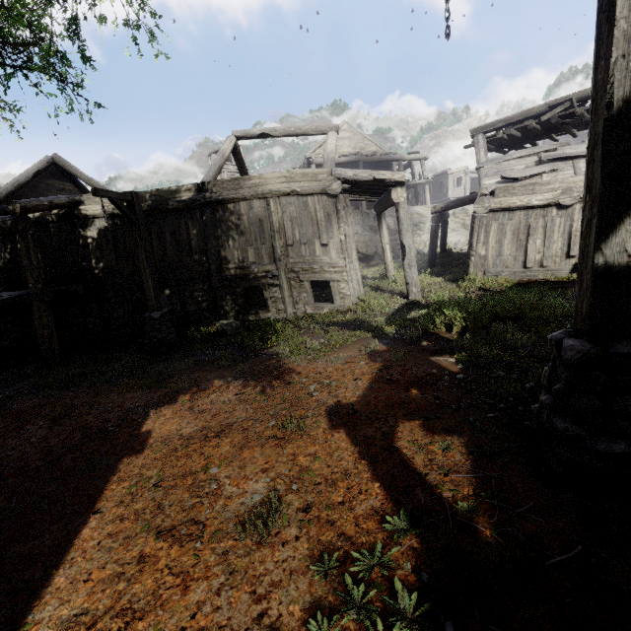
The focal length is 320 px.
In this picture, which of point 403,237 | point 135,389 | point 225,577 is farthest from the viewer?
point 403,237

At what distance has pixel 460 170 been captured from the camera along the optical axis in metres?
33.2

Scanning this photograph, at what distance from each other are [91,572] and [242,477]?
147cm

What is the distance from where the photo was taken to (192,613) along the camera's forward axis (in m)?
2.26

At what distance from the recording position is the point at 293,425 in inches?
172

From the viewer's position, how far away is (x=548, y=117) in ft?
40.8

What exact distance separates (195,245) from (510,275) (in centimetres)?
1147

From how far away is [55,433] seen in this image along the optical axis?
5570mm

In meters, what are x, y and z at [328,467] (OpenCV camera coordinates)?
(0.15, 1.73, 3.58)

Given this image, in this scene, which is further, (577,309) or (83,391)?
(83,391)

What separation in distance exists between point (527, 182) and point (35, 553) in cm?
1416

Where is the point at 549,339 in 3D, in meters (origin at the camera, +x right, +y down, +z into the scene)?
(2.31, 0.24, 3.11)

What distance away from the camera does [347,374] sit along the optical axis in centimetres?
601

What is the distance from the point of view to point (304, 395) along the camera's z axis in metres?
5.43

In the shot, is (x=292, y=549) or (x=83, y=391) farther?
(x=83, y=391)

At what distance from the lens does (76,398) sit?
7.05 metres

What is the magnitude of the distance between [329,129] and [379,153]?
17.7m

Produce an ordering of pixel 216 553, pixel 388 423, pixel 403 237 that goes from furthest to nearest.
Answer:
pixel 403 237
pixel 388 423
pixel 216 553

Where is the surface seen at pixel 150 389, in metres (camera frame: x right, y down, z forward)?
(-3.60, 1.62, 6.87)

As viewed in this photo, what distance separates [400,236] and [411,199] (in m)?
33.1

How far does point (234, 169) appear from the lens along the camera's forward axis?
35.3 m

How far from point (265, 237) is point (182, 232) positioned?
9.87 ft

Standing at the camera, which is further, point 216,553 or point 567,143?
point 567,143
